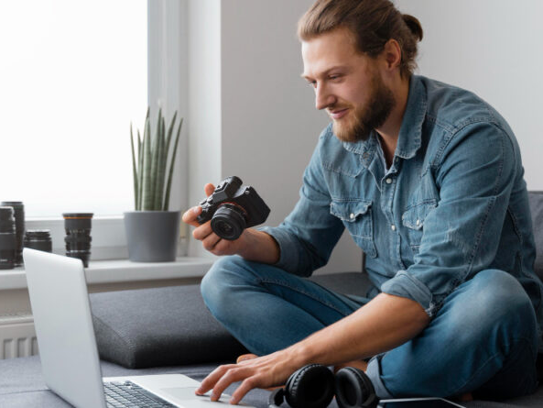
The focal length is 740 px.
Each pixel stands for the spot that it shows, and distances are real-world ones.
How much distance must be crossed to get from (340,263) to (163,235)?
74 cm

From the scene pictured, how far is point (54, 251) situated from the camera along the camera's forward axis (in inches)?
94.6

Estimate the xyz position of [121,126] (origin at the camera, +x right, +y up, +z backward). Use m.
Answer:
(-0.52, 0.27, -2.57)

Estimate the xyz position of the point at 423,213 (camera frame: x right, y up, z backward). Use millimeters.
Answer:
(313, -19, -1549)

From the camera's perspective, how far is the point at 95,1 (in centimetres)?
252

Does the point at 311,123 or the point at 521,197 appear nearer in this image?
the point at 521,197

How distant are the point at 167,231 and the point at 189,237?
0.29m

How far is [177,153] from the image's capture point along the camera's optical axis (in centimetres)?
267

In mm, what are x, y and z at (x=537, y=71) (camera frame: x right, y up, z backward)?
(771, 383, -2200)

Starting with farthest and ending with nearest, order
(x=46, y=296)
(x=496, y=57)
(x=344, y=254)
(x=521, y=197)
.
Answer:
(x=344, y=254), (x=496, y=57), (x=521, y=197), (x=46, y=296)

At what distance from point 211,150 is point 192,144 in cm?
12

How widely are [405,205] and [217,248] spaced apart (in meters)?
0.42

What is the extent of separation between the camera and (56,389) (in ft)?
4.59

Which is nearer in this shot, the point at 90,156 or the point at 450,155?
the point at 450,155

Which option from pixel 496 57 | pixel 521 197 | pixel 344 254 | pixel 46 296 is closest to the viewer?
pixel 46 296

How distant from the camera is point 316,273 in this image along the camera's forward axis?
2719 mm

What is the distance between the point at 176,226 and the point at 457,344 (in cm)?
131

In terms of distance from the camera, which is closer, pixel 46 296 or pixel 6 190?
pixel 46 296

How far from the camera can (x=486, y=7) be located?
2.36 meters

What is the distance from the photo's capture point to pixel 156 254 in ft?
7.88

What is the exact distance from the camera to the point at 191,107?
2654 mm

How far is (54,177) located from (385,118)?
4.11 ft

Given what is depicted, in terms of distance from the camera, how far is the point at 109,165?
2548 mm
